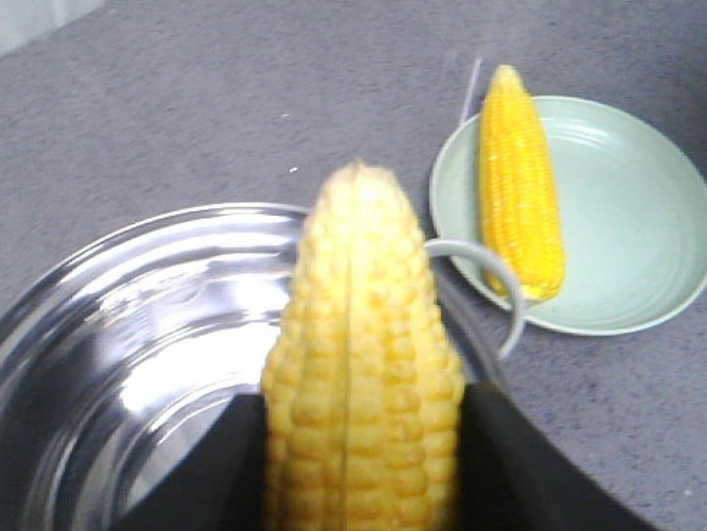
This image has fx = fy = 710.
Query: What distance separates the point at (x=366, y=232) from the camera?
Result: The point at (x=366, y=232) sits about 115 mm away.
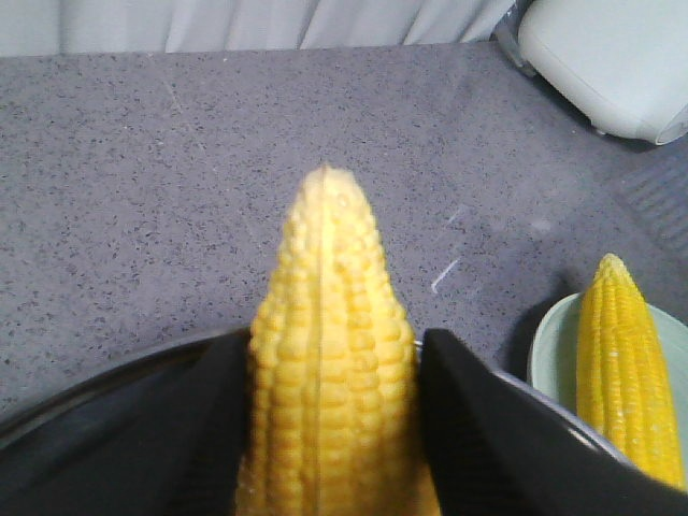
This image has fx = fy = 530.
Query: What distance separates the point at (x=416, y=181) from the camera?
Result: The point at (x=416, y=181) sits about 418 mm away.
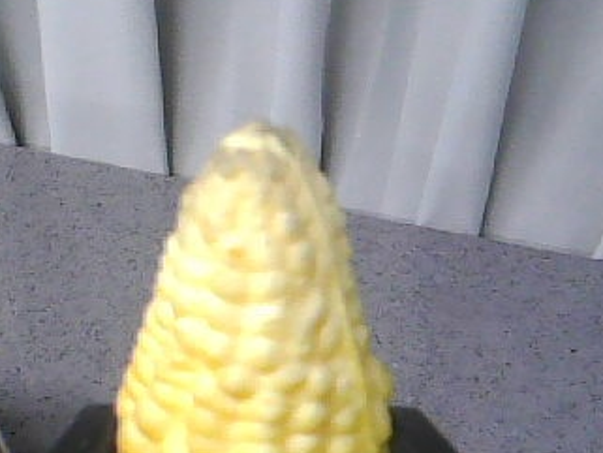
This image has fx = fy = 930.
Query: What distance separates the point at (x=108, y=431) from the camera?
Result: The point at (x=108, y=431) sits about 109 mm away.
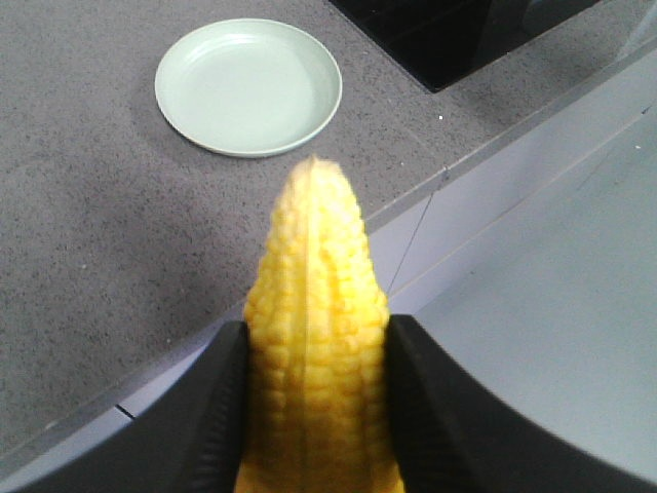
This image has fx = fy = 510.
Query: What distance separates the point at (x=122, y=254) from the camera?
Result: The point at (x=122, y=254) sits about 460 mm away.
